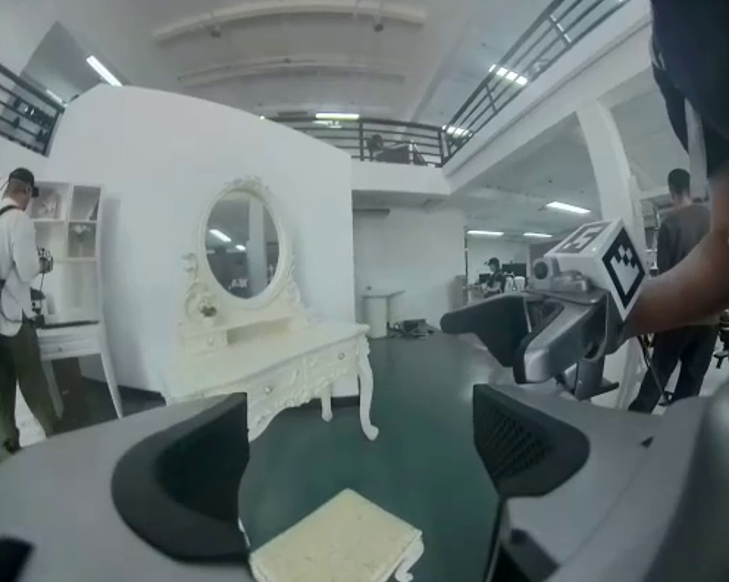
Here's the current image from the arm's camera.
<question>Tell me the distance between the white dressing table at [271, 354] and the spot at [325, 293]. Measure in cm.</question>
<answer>83.6 centimetres.</answer>
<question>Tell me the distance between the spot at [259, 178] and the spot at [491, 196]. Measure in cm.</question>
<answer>393.2 centimetres.</answer>
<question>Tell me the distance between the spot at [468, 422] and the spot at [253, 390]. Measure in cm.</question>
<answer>147.9 centimetres.</answer>
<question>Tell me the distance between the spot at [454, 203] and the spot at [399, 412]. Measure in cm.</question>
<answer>386.2 centimetres.</answer>
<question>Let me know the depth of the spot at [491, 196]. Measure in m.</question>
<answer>3.515 metres.</answer>
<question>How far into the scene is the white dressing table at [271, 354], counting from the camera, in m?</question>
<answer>0.792 metres.</answer>
